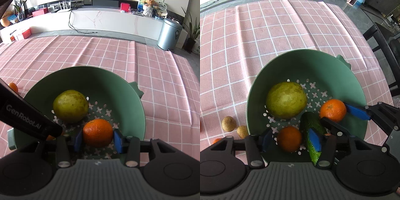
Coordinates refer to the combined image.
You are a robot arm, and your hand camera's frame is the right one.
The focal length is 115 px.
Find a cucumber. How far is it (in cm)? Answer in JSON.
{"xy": [309, 123], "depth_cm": 18.7}
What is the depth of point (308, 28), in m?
0.280
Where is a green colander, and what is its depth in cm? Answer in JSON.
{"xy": [322, 61], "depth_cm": 18.7}
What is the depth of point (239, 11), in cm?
24.5
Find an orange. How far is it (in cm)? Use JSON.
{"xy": [289, 139], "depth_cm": 17.1}
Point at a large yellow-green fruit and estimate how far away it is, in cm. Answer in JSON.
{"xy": [286, 100], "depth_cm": 16.6}
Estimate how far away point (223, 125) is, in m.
0.175
